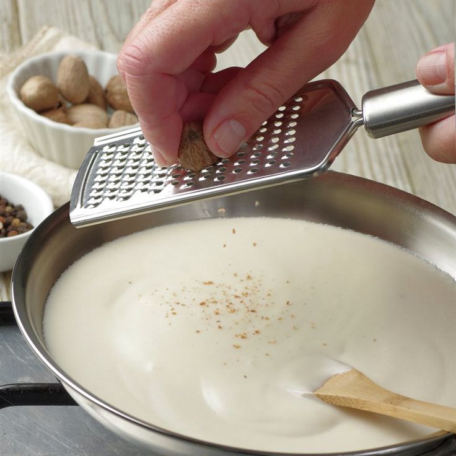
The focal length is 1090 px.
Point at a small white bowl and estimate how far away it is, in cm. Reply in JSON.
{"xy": [49, 129], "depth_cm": 68.3}
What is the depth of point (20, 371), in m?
0.515
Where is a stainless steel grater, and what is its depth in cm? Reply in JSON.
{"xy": [256, 160], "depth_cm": 46.0}
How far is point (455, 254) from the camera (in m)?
0.522
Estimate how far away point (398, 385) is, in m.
0.459
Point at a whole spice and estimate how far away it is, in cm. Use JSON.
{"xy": [194, 149], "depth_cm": 46.8}
